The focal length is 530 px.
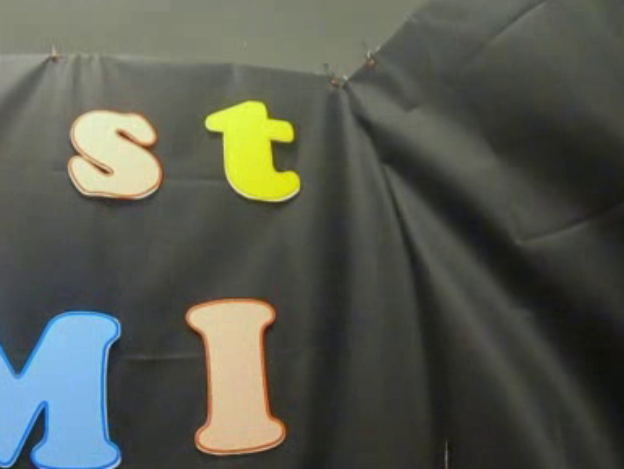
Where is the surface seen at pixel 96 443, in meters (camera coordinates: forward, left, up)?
(0.699, 0.316, -0.371)

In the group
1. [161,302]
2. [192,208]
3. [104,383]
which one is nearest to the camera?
[104,383]

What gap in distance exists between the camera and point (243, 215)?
3.436 ft

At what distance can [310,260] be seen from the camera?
3.479 feet

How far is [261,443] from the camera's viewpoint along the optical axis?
82.7 centimetres

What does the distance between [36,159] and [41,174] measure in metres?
0.04

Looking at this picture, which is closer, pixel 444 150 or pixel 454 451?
pixel 454 451

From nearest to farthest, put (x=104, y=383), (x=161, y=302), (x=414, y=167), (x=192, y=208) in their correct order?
(x=104, y=383) < (x=161, y=302) < (x=192, y=208) < (x=414, y=167)

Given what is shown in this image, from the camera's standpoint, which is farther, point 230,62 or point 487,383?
point 230,62

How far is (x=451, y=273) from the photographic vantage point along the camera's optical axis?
1.03 metres

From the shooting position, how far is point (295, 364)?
3.048 feet

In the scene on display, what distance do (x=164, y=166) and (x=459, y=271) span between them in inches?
25.07

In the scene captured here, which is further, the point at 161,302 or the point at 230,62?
the point at 230,62

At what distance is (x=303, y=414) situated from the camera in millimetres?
889

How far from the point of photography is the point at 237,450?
0.80m

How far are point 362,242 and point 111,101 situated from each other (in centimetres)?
64.1

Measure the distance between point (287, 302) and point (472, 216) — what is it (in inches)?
16.79

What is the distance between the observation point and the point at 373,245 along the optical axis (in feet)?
3.66

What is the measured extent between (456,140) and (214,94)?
57.4cm

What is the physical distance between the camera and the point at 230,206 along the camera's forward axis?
104.4 centimetres

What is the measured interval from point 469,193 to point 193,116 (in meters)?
0.63

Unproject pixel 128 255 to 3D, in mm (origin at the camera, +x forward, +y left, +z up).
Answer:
(888, 326, -42)

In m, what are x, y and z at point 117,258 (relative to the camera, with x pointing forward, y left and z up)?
(0.876, 0.344, -0.048)
